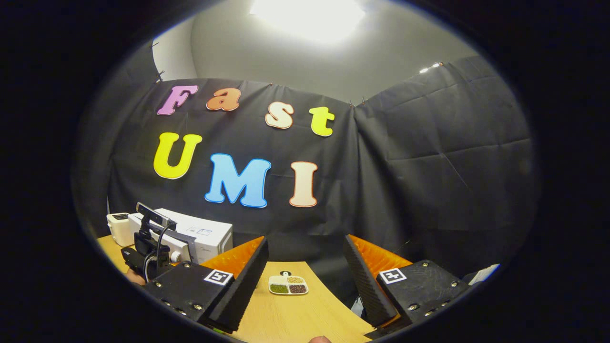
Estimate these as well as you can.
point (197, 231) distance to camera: 431 mm.
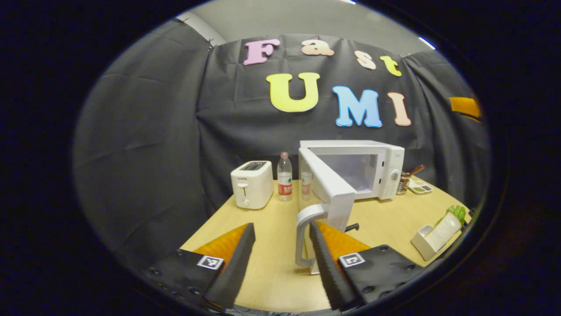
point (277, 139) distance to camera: 847 mm.
